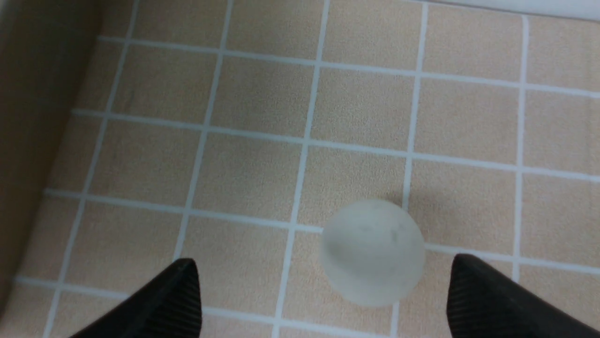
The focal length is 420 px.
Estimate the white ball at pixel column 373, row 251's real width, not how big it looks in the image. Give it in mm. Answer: 39 mm
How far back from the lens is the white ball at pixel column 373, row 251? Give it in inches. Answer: 5.8 in
